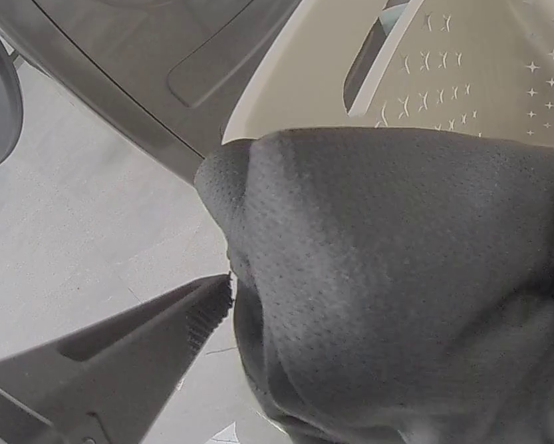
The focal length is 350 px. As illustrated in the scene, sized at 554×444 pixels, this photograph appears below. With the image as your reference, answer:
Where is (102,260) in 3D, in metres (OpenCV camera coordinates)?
(-0.386, 0.100, 0.792)

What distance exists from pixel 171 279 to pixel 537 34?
650 mm

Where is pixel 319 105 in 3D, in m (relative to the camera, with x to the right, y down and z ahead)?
(0.018, -0.051, 0.149)

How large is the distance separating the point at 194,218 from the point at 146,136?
1.168 ft

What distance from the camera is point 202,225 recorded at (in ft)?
2.164

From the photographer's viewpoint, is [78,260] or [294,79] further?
[78,260]

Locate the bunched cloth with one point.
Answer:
[411,287]

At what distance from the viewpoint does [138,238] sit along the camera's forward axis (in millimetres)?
749

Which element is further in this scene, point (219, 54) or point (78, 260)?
point (78, 260)

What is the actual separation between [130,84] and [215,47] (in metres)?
0.098

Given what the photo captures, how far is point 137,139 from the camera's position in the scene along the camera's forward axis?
1.066 feet

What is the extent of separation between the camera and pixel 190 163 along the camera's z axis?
373 millimetres

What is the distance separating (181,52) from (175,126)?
71 mm

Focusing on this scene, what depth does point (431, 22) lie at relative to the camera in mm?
170

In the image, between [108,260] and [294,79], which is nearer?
[294,79]

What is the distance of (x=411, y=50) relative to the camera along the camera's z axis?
6.83 inches

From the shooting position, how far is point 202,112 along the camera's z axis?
356 millimetres

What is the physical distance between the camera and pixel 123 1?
256 mm
